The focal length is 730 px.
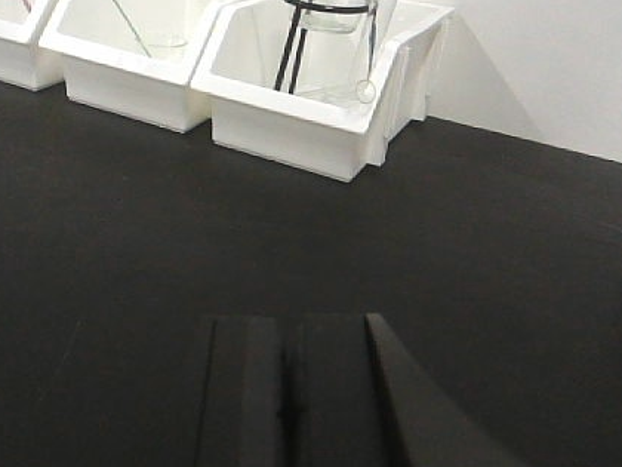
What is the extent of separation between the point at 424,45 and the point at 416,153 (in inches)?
3.82

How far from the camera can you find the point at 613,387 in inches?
16.26

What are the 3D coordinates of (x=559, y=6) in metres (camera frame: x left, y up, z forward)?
(-0.227, 0.207, 0.663)

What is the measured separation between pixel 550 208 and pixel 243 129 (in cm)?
25.7

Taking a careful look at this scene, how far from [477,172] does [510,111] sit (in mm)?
121

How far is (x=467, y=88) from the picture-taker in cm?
73.0

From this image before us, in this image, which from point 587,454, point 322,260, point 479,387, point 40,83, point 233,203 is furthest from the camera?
point 40,83

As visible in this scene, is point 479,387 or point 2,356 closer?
point 2,356

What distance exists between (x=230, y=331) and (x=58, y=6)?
0.609 metres

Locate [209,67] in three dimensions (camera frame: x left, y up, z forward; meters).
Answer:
(0.082, 0.135, 0.586)

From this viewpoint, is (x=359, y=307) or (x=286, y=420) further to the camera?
(x=359, y=307)

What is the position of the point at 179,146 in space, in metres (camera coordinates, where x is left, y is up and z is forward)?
(0.111, 0.074, 0.612)

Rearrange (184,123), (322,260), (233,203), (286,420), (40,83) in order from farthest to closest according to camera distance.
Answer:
(40,83) → (184,123) → (233,203) → (322,260) → (286,420)

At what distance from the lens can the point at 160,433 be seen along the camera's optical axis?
1.041 feet

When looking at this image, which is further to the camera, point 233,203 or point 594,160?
point 594,160

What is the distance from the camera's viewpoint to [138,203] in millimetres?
521

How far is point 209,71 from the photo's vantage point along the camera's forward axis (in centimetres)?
58.5

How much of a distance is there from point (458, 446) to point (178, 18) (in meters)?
0.766

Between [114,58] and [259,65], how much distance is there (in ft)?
0.414

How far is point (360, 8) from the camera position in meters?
0.585

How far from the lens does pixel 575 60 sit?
0.678 m

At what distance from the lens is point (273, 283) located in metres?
0.456

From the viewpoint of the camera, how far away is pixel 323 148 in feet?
1.900
